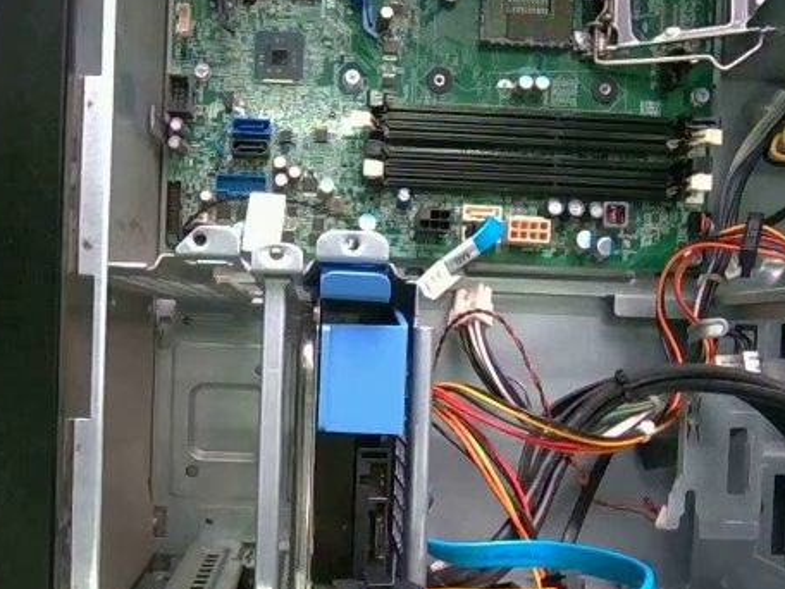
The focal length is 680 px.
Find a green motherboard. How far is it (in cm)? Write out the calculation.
Pixel: (312, 28)
Edge pixels: (169, 89), (708, 101)
Span in the image = √((708 - 169)² + (101 - 89)²) = 539 px
Physical span ≈ 23.9 cm
Depth = focal length · physical span / span in the image = 680 · 23.9 / 539 = 30.2 cm
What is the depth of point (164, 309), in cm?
31.2
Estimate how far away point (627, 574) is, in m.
0.174
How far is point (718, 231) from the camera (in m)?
0.304
